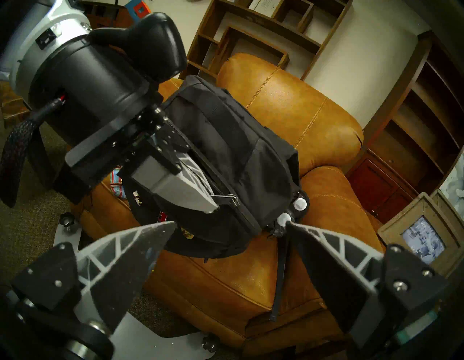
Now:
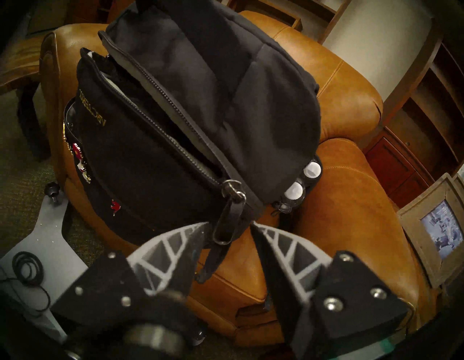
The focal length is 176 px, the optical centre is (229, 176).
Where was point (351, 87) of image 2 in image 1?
[334, 122]
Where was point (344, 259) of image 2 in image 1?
on the gripper
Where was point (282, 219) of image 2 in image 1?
[280, 242]
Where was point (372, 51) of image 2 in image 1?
[354, 79]
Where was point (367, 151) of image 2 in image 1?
[352, 173]
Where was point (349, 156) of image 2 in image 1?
[334, 183]
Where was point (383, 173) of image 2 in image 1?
[369, 191]
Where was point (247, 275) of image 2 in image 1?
[257, 289]
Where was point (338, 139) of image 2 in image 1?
[324, 167]
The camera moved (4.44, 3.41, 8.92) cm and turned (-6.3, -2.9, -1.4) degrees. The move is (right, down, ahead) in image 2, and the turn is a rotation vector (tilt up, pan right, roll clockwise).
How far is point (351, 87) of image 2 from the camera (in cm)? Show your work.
Same point in image 1: (334, 122)
Lens distortion: too large to triangulate
Depth by eye ≈ 62.3 cm
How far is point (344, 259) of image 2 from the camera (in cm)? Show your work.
Same point in image 1: it moves with the camera, so can't triangulate
Depth by eye ≈ 6.7 cm
